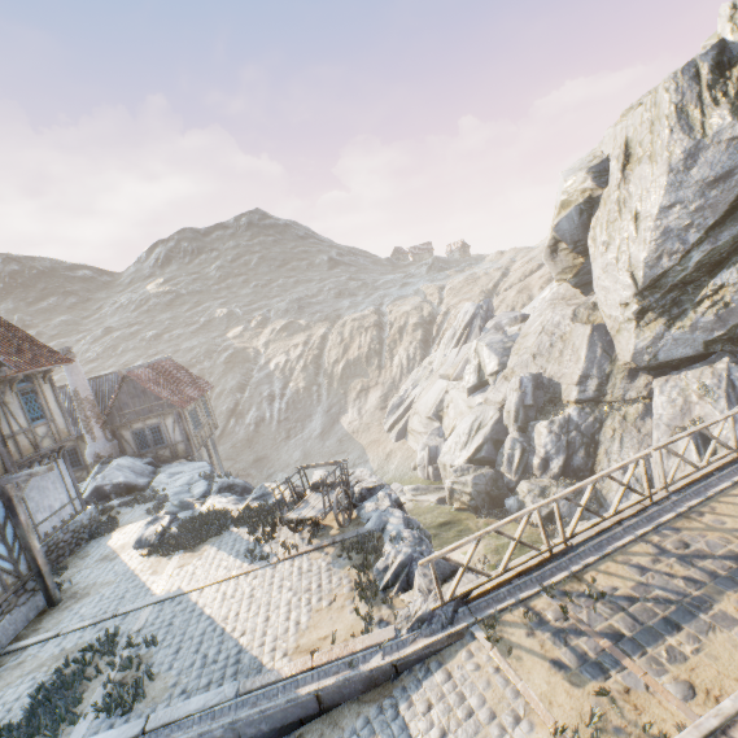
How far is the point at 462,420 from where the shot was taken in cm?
3359

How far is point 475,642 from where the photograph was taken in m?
7.45

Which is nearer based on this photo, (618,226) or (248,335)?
(618,226)

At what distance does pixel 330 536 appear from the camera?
12.3 meters

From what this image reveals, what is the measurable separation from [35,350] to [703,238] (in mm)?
29078

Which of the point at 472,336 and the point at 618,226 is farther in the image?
the point at 472,336

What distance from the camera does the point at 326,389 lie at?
54237 mm

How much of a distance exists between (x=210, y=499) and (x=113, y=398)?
11.7 meters

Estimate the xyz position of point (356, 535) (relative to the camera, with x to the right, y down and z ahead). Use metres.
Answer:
(-0.36, 4.69, 11.86)

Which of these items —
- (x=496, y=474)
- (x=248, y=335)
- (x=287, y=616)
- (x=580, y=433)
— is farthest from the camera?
(x=248, y=335)

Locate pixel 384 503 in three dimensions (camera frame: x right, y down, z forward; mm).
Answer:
(485, 4144, 12873)

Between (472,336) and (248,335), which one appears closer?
(472,336)

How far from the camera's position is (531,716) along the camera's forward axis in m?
6.02

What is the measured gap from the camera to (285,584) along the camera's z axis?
10.6 metres

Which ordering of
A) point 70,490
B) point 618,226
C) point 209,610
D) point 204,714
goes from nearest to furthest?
point 204,714 < point 209,610 < point 70,490 < point 618,226

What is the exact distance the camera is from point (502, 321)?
38.4 meters

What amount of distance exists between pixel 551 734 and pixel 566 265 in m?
32.0

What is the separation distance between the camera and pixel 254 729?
23.9 ft

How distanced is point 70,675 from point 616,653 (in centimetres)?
1087

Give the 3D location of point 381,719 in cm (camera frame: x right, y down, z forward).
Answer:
(22, 575, 694)

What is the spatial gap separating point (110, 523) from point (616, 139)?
111 ft

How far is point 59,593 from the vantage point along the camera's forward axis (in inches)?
504

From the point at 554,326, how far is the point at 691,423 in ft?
41.1
